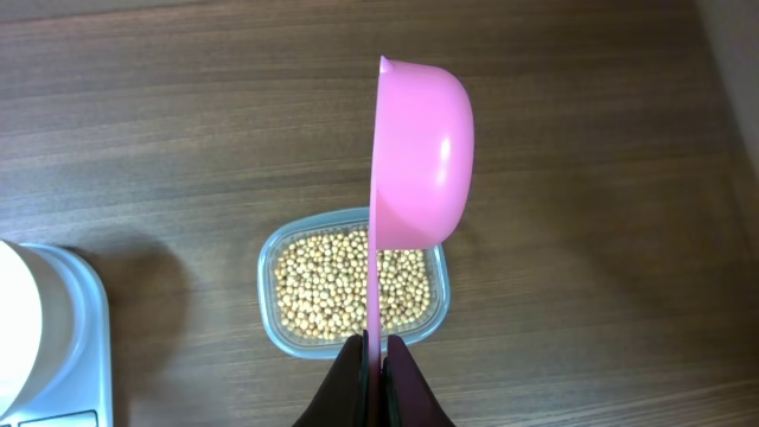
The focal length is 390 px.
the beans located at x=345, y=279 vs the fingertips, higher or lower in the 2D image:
higher
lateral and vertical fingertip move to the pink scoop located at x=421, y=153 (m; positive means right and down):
[+0.013, -0.040]
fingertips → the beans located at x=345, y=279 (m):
0.253
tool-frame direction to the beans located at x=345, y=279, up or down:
down
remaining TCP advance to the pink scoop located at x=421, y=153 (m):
0.038
